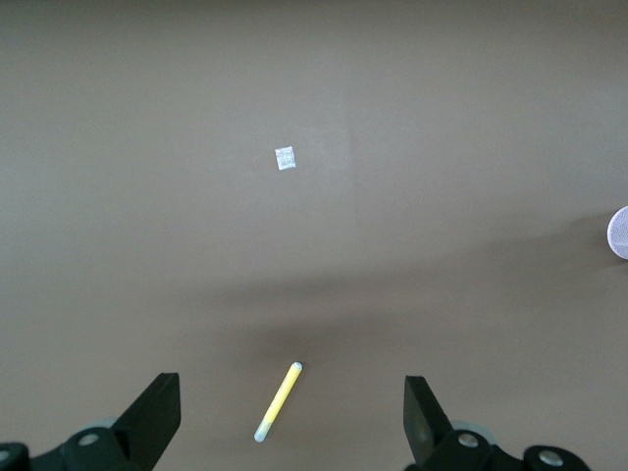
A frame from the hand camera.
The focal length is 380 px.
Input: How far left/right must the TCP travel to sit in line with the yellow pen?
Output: 46 mm left
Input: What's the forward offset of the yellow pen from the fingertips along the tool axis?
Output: approx. 379 mm
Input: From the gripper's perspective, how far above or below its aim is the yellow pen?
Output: 210 mm down
